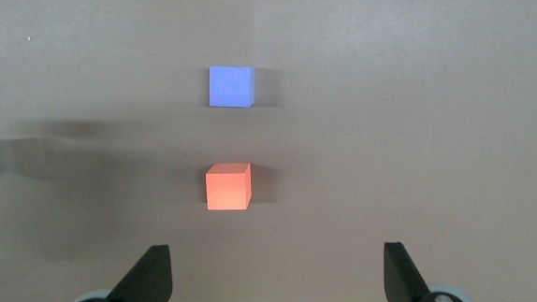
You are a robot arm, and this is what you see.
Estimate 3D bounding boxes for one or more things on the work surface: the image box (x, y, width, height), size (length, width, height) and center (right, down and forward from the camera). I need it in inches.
- orange cube: [206, 164, 46, 46]; [2.7, 2.6, 2.4]; [-2.4, 2.1, 24.2] in

